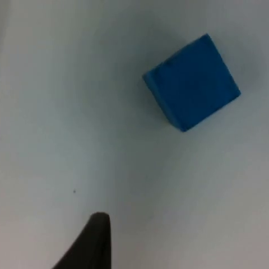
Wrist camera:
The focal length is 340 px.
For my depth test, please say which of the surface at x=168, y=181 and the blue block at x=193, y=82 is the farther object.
surface at x=168, y=181

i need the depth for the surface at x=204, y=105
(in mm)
241

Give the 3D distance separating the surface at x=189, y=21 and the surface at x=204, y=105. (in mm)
83

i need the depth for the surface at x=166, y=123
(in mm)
291

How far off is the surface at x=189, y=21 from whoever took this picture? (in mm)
283

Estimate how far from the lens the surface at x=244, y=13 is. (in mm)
287

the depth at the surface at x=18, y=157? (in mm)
282

